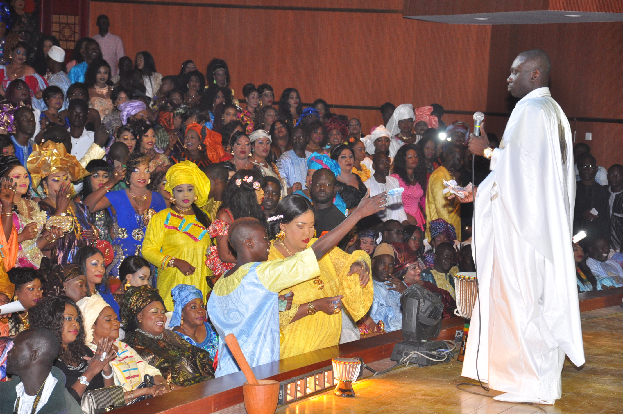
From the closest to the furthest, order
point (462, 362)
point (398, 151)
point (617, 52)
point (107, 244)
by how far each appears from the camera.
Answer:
1. point (462, 362)
2. point (107, 244)
3. point (398, 151)
4. point (617, 52)

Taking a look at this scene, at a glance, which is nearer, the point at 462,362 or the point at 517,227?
the point at 517,227

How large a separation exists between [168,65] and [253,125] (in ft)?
12.5

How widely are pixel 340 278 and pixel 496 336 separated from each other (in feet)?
3.17

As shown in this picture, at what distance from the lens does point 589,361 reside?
177 inches

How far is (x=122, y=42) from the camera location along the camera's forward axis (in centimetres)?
1148

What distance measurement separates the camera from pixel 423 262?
728cm

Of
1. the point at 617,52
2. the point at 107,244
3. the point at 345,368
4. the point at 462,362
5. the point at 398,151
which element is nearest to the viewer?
the point at 345,368

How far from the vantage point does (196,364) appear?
4.84 metres

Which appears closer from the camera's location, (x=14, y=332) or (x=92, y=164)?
(x=14, y=332)

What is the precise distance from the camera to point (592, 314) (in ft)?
19.2

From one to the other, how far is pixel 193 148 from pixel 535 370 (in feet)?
15.6

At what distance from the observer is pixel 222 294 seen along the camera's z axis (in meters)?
3.72

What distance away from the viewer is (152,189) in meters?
6.73

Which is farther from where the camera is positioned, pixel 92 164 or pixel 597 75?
pixel 597 75

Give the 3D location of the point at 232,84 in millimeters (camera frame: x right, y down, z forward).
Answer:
(-1375, -2131, 12180)

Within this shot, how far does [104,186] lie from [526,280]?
12.5 ft

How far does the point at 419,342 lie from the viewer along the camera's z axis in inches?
173

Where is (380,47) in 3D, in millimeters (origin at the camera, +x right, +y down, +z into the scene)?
(1178, -2709, 11922)

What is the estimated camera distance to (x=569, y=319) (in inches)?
145

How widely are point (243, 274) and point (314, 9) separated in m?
9.21

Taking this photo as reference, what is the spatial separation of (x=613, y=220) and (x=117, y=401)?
7.66m

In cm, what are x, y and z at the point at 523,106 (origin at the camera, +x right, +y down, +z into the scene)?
(115, -54, 379)
